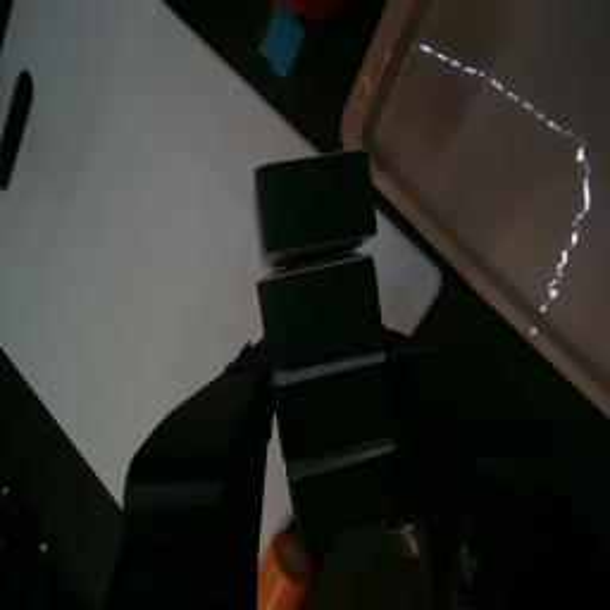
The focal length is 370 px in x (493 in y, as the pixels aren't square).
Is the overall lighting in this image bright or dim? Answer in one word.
Dim

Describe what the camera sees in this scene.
Black gripper fingers are around a row of dark blocks, above a white board on a dark surface. A pinkish-brown tray with a jagged line of bright reflections is at the upper right. A bit of blue tape and part of a red object show at the top, and an orange object is near the bottom.

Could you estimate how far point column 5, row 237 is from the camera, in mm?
about 340 millimeters

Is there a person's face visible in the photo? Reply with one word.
No

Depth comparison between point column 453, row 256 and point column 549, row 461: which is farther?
point column 453, row 256

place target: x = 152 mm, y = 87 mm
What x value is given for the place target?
152 mm

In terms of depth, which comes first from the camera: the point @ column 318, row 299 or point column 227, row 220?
the point @ column 318, row 299

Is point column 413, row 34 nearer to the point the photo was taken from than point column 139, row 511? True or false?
false

